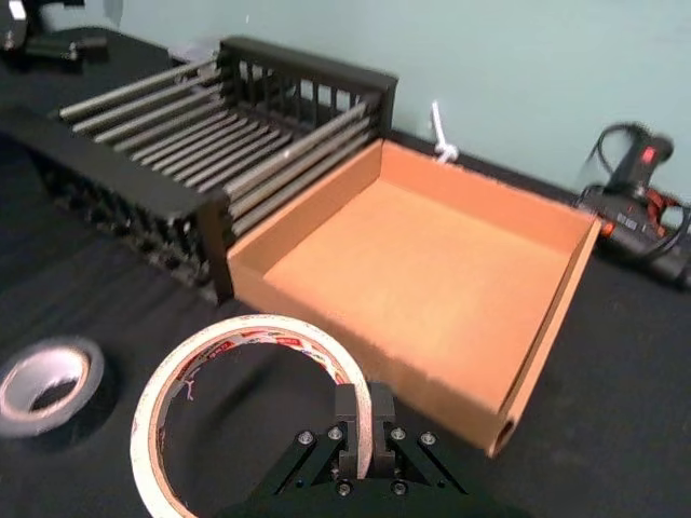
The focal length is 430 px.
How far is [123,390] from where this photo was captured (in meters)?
0.252

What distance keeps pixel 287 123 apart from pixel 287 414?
333 mm

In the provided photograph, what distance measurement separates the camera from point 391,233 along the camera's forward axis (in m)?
0.362

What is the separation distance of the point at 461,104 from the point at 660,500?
0.375 metres

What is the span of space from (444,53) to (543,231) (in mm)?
215

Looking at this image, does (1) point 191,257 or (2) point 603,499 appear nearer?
(2) point 603,499

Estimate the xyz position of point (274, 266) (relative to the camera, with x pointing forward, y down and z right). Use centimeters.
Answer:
(32.9, 0.0, -5.7)

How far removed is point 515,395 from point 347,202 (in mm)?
229

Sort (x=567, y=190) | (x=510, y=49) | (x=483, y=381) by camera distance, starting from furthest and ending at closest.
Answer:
(x=567, y=190), (x=510, y=49), (x=483, y=381)

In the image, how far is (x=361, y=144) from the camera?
390mm

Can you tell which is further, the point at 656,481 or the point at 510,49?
the point at 510,49

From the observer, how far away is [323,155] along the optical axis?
0.344 m

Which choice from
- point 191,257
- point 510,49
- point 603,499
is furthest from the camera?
point 510,49

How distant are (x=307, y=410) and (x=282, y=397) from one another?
1.7 cm

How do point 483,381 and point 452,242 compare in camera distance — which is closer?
point 483,381

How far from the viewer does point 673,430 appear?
0.241 m

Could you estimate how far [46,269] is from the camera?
12.68 inches

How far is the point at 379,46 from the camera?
0.474 metres

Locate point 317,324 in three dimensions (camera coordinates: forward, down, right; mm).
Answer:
(259, 36, -18)

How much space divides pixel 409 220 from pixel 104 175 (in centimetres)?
23.5

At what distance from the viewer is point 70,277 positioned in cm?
31.7

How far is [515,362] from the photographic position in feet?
0.891

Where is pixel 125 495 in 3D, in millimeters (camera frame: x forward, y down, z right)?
(209, 115, -111)
